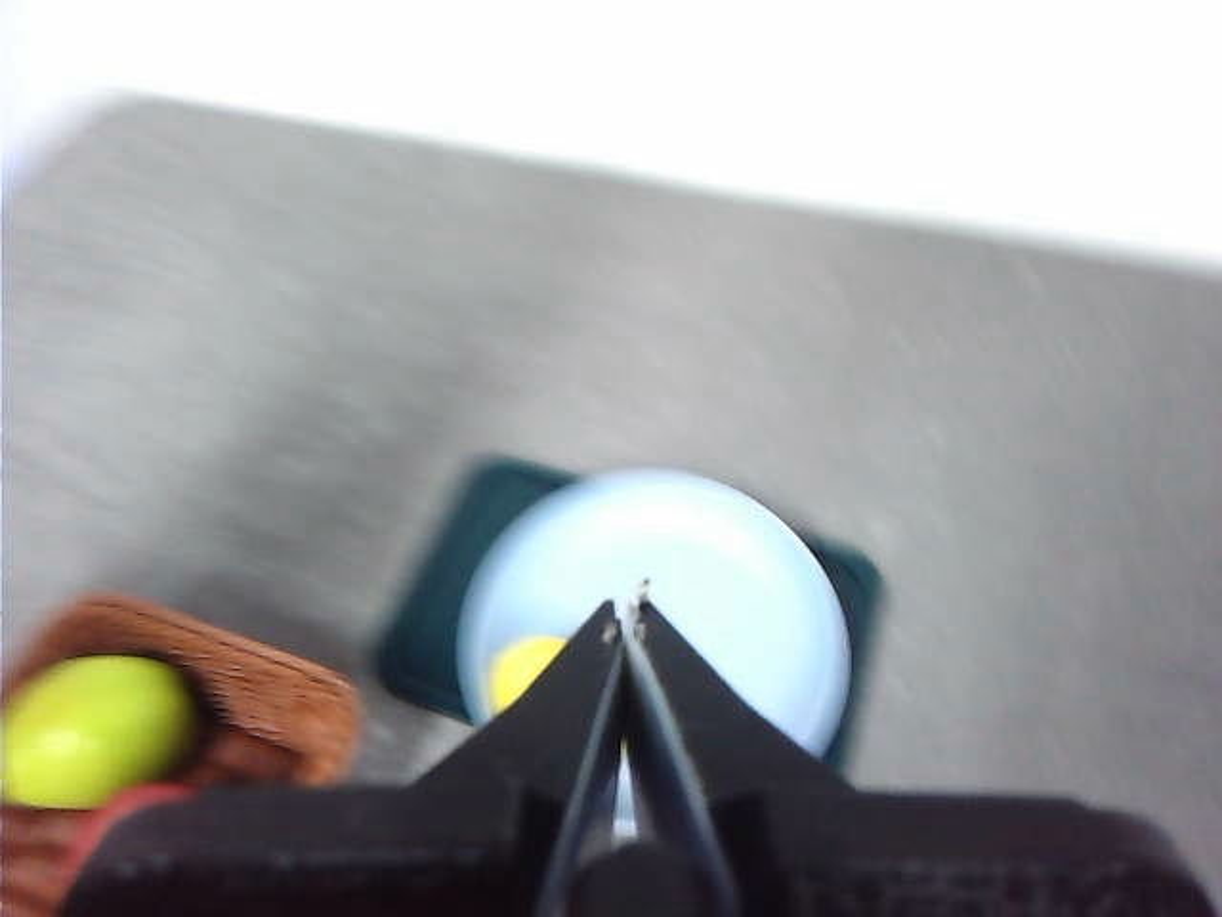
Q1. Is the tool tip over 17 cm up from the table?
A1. Yes.

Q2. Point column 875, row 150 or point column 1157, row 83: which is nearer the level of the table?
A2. point column 875, row 150

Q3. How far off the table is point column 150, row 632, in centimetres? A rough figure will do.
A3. 6

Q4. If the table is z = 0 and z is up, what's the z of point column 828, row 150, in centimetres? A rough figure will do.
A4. 4

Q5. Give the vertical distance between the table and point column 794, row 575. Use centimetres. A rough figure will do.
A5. 3

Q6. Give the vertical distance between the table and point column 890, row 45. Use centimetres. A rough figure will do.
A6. 13

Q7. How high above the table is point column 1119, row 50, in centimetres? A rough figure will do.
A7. 14

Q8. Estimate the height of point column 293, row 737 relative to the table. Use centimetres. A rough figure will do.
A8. 2

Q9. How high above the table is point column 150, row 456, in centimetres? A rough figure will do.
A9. 0

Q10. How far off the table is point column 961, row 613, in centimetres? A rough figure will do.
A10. 0

